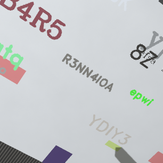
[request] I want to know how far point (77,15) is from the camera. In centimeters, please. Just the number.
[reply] 22.7
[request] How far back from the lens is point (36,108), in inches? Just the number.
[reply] 10.6
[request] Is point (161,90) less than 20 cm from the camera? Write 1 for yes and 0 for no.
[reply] 0
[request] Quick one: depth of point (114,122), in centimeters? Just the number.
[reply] 28.8
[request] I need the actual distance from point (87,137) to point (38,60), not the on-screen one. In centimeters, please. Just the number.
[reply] 12.7
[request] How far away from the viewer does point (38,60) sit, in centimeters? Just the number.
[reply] 24.4
